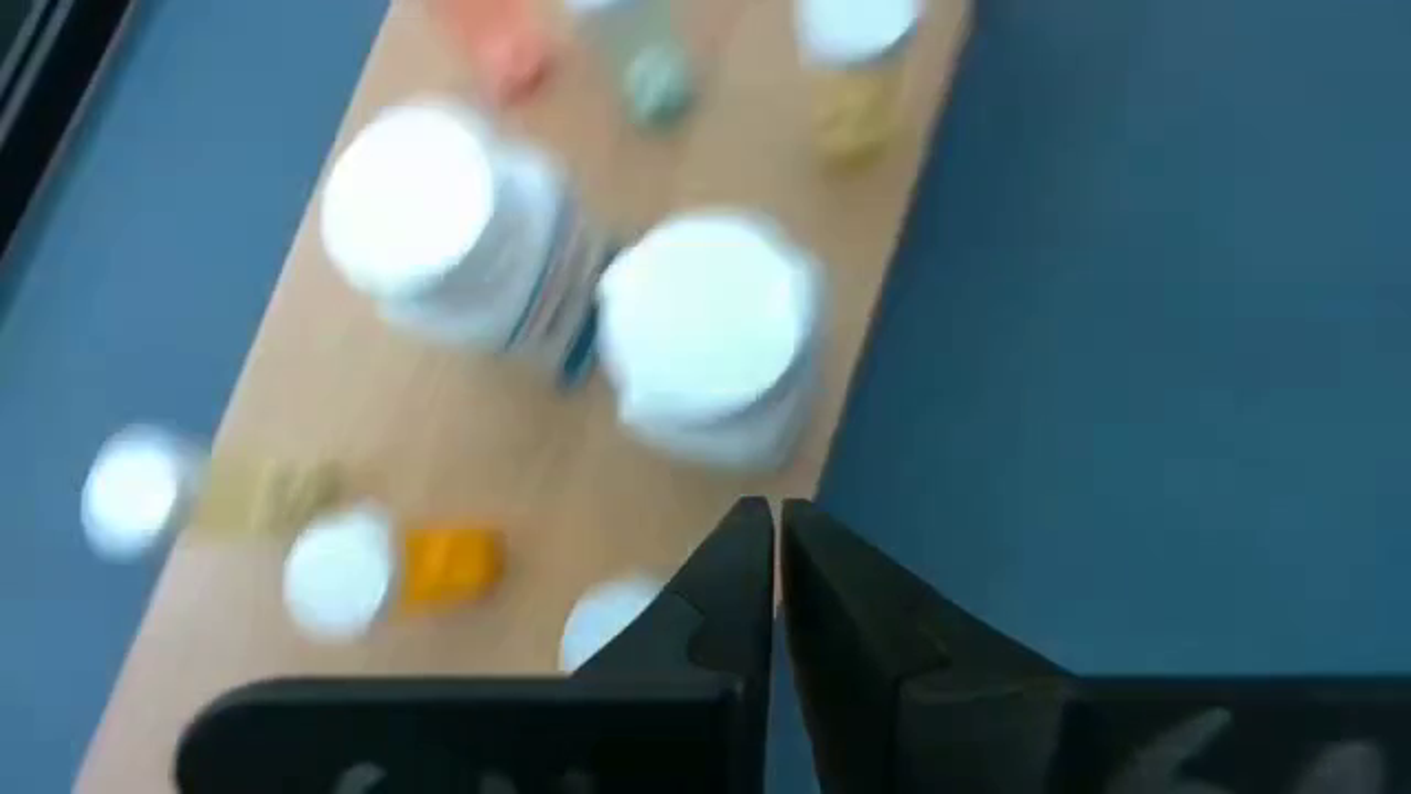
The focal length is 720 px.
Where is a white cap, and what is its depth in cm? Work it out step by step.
Location: (340, 563)
Endpoints: (339, 512), (339, 640)
Span in the image = 640 - 512 = 128 px
Real span ≈ 2.8 cm
Depth = focal length * real span / span in the image = 720 * 2.8 / 128 = 15.7 cm
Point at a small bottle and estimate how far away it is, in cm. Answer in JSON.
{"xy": [640, 47], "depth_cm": 23.2}
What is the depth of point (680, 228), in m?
0.14
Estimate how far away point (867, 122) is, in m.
0.21
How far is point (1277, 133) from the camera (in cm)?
24.0
